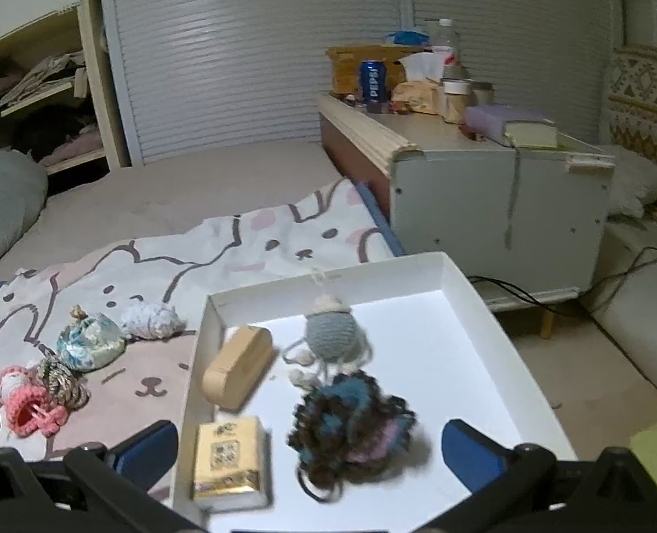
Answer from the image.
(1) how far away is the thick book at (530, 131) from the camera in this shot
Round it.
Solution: The thick book at (530, 131) sits about 51 cm away.
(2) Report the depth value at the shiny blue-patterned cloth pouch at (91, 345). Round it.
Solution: Estimated at 42 cm.
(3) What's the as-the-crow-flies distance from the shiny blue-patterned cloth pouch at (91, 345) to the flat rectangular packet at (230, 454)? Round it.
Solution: Roughly 26 cm in a straight line.
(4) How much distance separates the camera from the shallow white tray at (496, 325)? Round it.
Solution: It's about 33 cm away.
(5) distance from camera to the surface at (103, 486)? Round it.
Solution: 6 cm, roughly.
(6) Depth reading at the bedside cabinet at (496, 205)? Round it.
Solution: Roughly 55 cm from the viewpoint.
